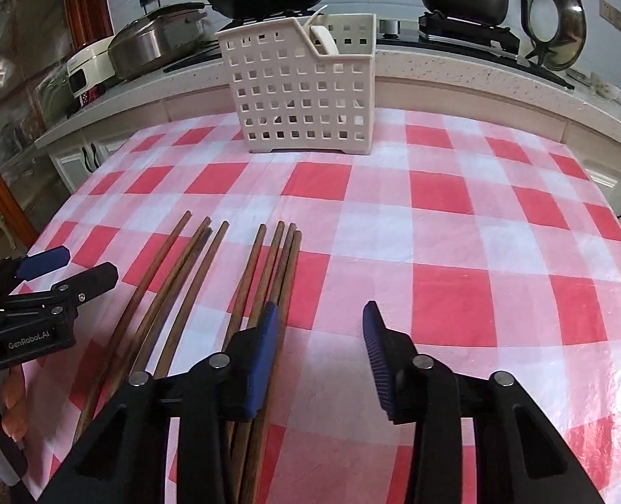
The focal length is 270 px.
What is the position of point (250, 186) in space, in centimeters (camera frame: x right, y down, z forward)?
(-5.8, -6.2, 25.3)

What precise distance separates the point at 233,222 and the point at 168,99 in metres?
0.391

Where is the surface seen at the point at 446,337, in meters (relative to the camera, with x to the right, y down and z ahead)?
(0.077, 0.050, 0.138)

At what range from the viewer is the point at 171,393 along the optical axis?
0.071m

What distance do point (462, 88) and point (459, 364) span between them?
13.86 inches

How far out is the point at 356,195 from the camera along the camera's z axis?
0.227 meters

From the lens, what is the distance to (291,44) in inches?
7.53

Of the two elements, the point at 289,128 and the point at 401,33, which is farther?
the point at 401,33

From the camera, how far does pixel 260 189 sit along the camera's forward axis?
9.80 inches

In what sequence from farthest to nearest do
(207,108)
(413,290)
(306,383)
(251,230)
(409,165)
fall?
(207,108) → (409,165) → (251,230) → (413,290) → (306,383)

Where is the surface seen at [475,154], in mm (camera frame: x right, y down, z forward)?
(188, -111, 259)

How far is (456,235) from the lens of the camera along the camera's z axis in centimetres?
18.6

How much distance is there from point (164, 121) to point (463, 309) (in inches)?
23.34

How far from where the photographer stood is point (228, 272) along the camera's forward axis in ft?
0.617

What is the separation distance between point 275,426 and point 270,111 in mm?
269

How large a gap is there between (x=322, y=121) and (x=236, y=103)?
3.69 inches

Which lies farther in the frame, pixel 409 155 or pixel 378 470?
pixel 409 155

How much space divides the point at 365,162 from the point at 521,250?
0.169 m

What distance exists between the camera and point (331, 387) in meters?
0.131

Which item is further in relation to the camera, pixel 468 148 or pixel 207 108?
pixel 207 108

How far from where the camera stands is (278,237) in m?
0.201

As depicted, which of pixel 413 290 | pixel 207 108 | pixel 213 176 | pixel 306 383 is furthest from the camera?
pixel 207 108

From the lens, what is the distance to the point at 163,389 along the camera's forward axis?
72 mm
